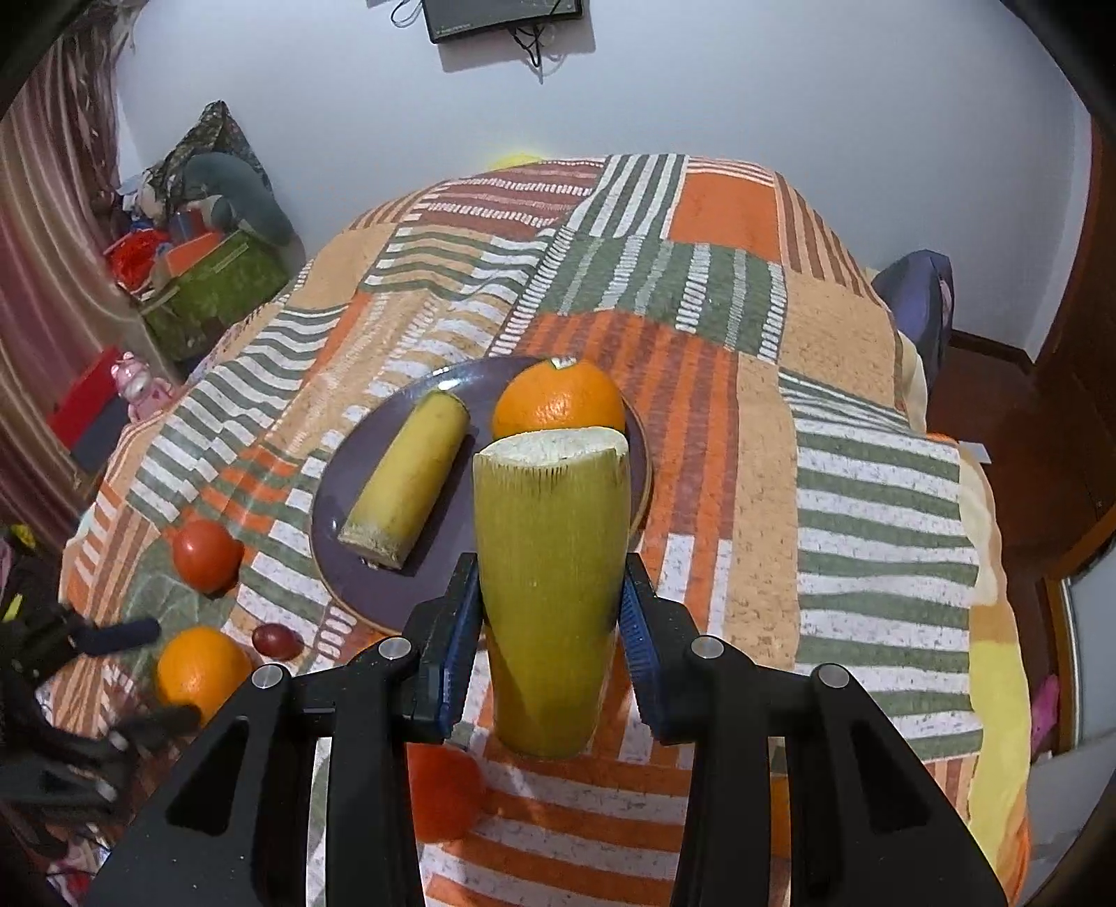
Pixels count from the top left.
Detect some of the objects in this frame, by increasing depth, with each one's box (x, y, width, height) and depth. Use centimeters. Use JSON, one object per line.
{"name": "red tomato", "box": [407, 743, 78, 101], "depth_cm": 11.2}
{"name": "purple plate", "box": [310, 357, 341, 276], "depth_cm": 18.9}
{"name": "orange fruit", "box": [492, 357, 134, 83], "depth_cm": 19.7}
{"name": "red tomato", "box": [172, 519, 71, 75], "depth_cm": 20.5}
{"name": "green storage box", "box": [141, 231, 146, 130], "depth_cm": 103.8}

